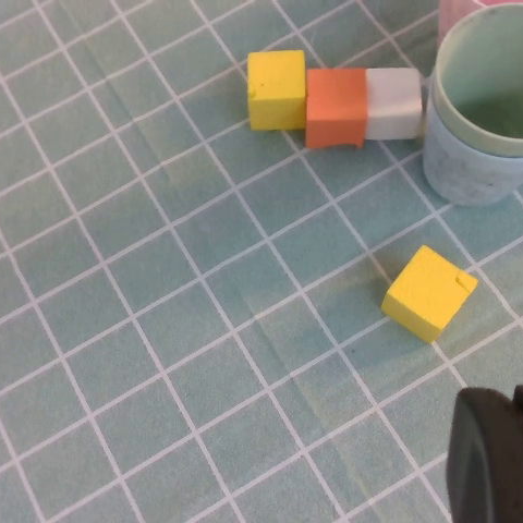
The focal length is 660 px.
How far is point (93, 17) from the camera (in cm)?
48.8
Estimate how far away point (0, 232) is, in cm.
43.2
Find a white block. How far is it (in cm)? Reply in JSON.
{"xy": [394, 98], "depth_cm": 39.8}
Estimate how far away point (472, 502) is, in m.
0.10
